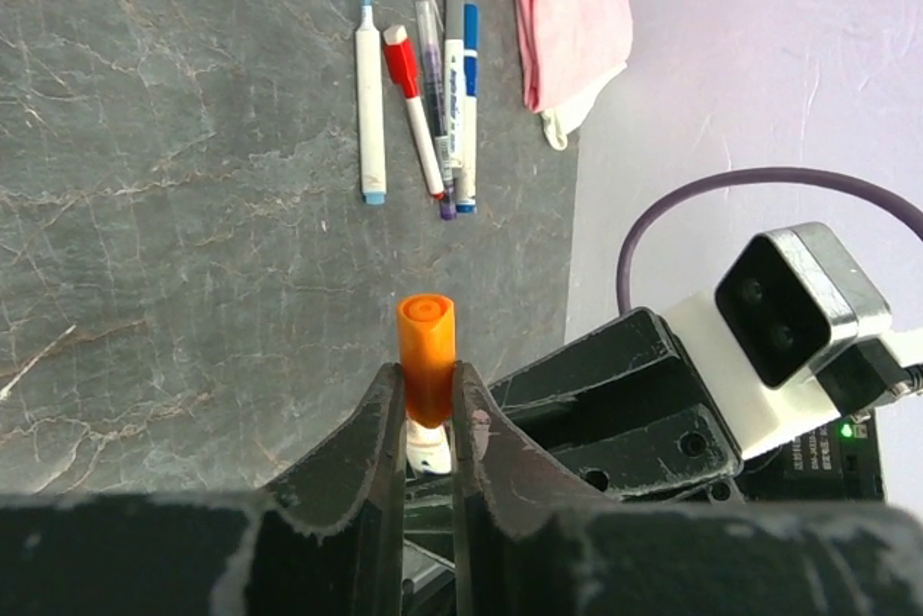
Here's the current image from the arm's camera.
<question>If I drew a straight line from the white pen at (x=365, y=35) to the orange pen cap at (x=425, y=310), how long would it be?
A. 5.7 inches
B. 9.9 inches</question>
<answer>B</answer>
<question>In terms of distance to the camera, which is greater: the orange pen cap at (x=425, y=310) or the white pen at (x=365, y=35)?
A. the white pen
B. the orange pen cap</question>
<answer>A</answer>
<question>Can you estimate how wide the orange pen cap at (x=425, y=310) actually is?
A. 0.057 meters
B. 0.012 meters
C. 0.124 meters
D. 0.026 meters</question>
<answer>B</answer>
